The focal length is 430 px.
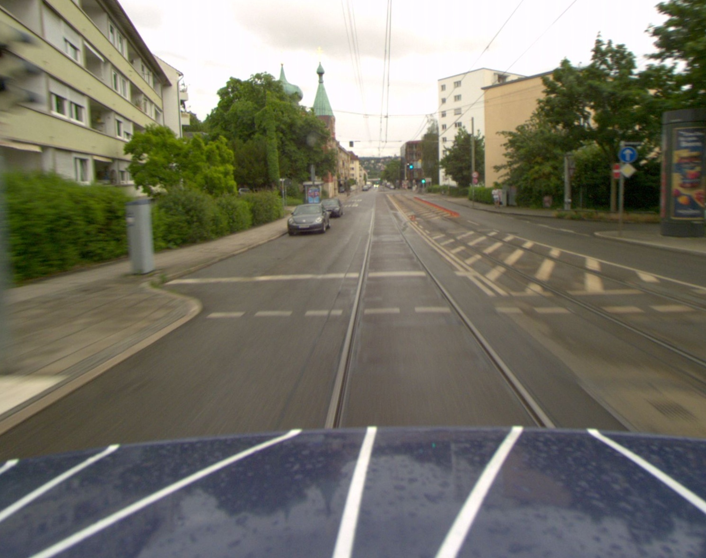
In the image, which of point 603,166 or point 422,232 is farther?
point 603,166

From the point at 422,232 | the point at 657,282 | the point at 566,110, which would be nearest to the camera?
the point at 657,282

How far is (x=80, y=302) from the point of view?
7888 millimetres

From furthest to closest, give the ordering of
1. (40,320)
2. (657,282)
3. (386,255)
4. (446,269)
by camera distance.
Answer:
(386,255), (446,269), (657,282), (40,320)

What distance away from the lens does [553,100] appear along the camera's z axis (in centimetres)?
2534

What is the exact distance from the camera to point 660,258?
1215 centimetres

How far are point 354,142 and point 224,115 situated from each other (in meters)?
36.8

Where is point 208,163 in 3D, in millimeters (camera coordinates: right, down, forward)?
(-8034, -6479, 23821)

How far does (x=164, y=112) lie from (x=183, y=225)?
3172cm

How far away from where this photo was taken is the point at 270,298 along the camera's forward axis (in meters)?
7.98

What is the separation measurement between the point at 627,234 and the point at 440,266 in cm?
1199

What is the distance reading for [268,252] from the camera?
1552 cm

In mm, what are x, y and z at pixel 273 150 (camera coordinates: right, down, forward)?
(-8657, -14123, 46014)

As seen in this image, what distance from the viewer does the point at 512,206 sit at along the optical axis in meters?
37.7

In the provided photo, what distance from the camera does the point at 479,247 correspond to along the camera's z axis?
15.0 m

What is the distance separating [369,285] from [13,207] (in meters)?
7.01

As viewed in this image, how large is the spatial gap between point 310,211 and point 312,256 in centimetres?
1057

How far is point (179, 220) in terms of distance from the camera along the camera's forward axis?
15534 mm

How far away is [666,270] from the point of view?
10.0 meters

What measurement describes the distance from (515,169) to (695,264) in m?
29.7

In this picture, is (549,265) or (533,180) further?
(533,180)

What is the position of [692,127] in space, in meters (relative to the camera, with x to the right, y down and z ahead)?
(12.45, -5.49, 14.50)

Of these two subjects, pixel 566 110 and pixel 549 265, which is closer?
pixel 549 265
